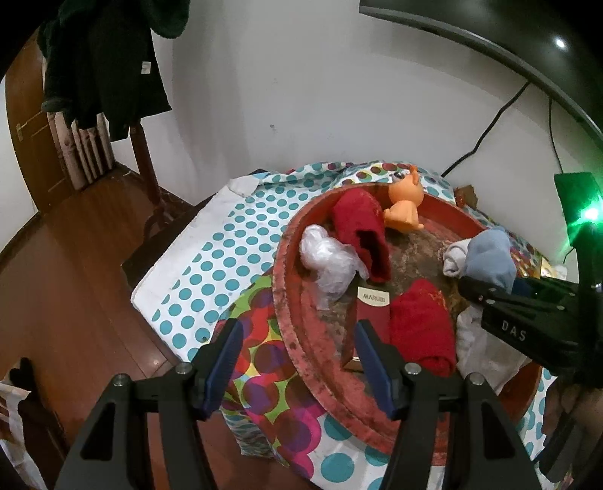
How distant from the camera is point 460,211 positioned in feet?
0.903

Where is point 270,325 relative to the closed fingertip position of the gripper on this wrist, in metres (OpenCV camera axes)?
(-0.022, 0.020, 0.056)

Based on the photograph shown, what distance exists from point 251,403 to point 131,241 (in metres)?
1.339

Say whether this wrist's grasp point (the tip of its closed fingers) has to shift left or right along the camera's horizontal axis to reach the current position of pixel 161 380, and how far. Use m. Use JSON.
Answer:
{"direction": "left", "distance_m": 0.047}

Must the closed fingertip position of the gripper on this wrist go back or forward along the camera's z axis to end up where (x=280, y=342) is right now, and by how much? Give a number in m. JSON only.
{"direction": "forward", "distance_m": 0.047}

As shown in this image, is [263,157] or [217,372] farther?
[263,157]

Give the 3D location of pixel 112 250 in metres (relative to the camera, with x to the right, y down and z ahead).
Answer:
(-1.089, -0.055, 1.038)

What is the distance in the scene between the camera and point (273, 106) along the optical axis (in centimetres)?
51.4

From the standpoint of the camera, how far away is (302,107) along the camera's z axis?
47.7cm

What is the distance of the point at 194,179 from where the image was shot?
37.22 inches

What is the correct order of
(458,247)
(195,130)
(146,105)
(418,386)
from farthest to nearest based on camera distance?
(195,130) > (146,105) > (458,247) > (418,386)

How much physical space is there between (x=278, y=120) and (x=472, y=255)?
0.561 metres

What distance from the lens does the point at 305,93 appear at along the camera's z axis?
1.466 ft

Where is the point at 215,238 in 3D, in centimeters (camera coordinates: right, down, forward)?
(-17.0, -4.6, 46.0)

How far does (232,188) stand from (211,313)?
1.165 feet

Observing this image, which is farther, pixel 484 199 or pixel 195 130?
pixel 195 130

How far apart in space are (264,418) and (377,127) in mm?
520

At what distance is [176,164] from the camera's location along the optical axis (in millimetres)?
968

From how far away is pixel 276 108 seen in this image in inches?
20.23

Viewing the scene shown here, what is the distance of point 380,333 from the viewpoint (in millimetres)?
157

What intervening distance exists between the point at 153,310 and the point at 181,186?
3.086ft

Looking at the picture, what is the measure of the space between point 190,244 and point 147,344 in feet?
2.043

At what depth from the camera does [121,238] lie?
1.101 m

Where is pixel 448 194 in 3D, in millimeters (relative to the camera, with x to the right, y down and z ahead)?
(268, -116, 336)

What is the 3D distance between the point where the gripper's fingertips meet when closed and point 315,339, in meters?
0.061

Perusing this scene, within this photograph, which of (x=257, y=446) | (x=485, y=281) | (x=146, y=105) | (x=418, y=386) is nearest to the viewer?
(x=418, y=386)

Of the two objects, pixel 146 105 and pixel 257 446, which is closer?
pixel 257 446
